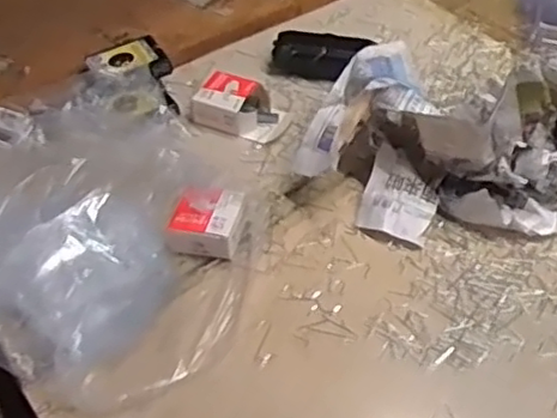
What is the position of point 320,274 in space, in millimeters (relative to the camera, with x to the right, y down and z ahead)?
(35, 54, 599)

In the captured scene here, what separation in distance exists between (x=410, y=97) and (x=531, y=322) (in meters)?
0.21

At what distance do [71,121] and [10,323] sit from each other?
198 mm

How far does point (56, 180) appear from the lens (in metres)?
0.61

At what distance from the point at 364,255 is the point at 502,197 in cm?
13.9

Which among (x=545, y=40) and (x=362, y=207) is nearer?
(x=362, y=207)

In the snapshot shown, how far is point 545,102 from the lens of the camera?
0.57 m

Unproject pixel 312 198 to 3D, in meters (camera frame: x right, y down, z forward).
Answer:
(0.031, -0.010, 0.659)

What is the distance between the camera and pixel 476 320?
55.7cm

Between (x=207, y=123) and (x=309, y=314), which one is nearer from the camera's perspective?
(x=309, y=314)

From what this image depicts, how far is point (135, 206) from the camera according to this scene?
1.878 ft

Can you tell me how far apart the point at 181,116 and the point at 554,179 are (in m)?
0.36

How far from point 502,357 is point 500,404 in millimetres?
39

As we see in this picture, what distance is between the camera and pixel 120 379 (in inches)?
21.09

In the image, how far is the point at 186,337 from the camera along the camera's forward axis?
0.56 metres

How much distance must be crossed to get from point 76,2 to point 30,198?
1.116 feet

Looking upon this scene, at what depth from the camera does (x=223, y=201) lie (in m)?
0.61

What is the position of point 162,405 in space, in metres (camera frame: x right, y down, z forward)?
(-0.080, 0.137, 0.527)

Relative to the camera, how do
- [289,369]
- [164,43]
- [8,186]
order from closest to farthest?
[289,369]
[8,186]
[164,43]

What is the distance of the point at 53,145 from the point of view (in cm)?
64.0

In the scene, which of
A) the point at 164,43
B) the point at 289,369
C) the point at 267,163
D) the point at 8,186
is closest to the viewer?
the point at 289,369

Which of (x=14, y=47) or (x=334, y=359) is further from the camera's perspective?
(x=14, y=47)

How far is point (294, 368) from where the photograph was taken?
0.54 m
